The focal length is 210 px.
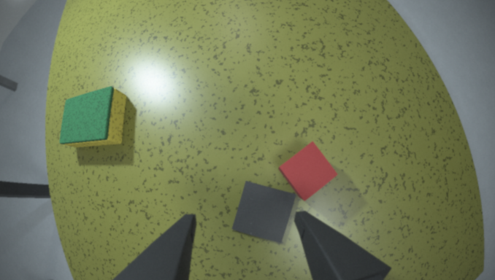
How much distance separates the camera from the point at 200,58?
0.22m

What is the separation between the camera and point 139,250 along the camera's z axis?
191 millimetres

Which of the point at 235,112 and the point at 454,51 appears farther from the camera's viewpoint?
the point at 454,51

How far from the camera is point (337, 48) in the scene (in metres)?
0.21

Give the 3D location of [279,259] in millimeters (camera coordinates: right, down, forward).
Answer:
(32, 113, 175)

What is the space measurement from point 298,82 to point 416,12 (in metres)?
1.64

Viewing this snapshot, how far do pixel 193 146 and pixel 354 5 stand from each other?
27.1cm

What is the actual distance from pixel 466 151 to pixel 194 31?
38.1 centimetres

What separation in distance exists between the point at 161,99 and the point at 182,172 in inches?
3.39

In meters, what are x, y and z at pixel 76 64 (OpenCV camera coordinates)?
(-0.288, -0.130, 0.258)

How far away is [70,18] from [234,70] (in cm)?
45.0

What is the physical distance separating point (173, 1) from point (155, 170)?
24.1 centimetres

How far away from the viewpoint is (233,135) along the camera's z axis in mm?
202

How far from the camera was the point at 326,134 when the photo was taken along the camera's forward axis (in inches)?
7.56

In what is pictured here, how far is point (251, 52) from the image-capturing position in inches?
8.55

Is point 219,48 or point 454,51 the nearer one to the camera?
point 219,48

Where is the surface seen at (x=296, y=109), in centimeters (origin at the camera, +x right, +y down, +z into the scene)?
(4.7, -3.0, 20.0)

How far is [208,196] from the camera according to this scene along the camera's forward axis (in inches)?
7.65

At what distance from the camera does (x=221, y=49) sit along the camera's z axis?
0.730 feet

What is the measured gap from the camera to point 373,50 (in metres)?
0.20
